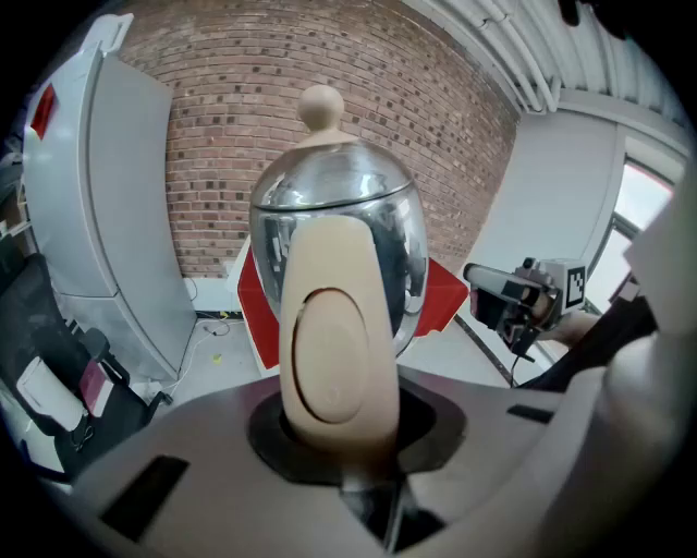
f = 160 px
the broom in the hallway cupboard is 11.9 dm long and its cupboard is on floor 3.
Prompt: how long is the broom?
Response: 11.9 dm

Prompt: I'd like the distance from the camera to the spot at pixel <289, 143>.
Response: Around 698 millimeters.

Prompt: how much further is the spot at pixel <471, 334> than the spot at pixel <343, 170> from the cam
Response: It's 1496 millimeters farther away.

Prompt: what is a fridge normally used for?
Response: it's for keeping food and drinks cold.

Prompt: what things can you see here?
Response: a shiny metal kettle with a beige handle, a white fridge, a black office chair, a brick wall, something red behind the kettle and a handheld device on the right.

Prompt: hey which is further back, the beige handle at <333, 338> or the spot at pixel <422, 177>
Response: the spot at pixel <422, 177>

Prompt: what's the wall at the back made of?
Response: brick

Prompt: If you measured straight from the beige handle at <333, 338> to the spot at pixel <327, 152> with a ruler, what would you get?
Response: ~102 millimeters

